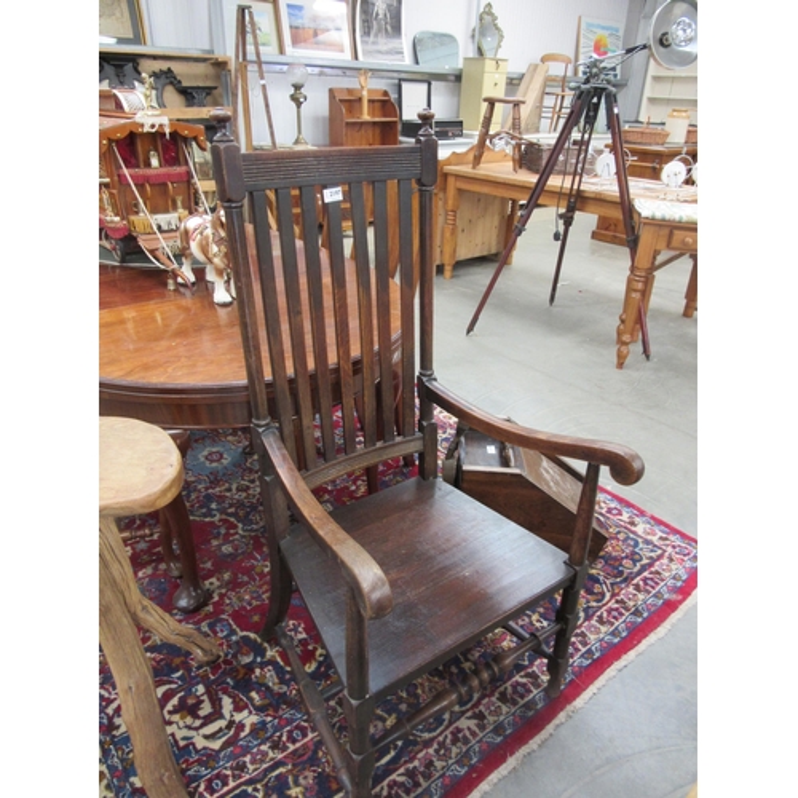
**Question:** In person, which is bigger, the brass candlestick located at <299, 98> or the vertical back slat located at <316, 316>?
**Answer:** the vertical back slat

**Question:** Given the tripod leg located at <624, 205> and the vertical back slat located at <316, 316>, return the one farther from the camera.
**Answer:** the tripod leg

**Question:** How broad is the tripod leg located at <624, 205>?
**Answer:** ~0.04m

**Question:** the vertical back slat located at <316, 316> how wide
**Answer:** ~0.04m

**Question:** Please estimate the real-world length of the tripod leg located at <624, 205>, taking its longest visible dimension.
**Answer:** ~1.14m

